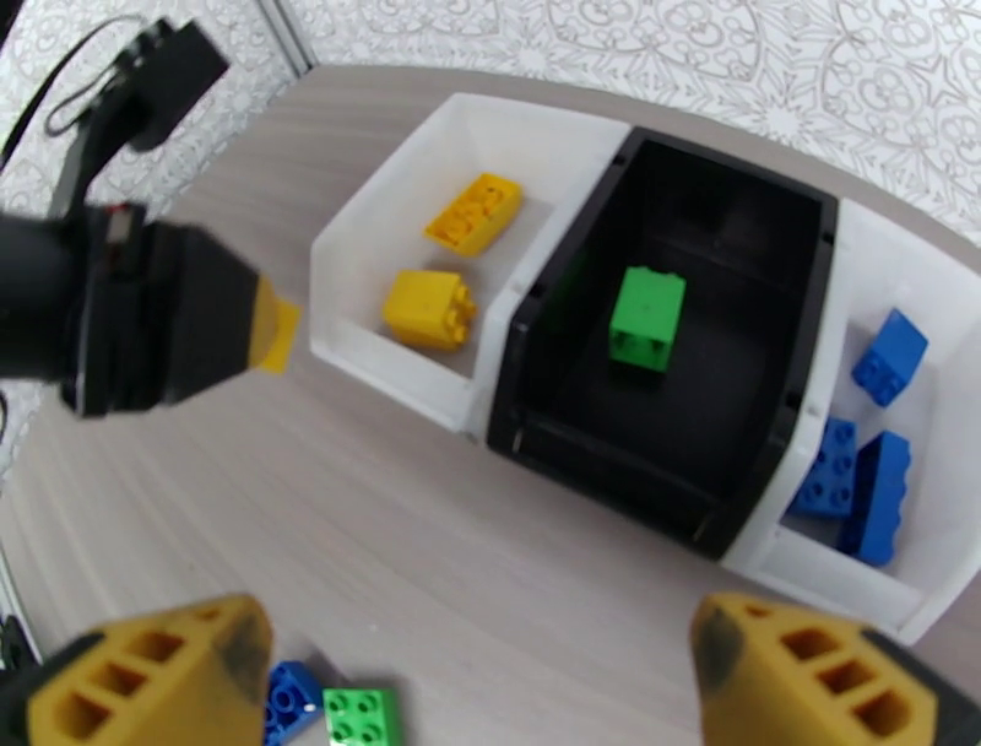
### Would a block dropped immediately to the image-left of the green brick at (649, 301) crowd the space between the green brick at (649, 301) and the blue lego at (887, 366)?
No

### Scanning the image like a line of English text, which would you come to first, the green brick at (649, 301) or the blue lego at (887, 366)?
The green brick

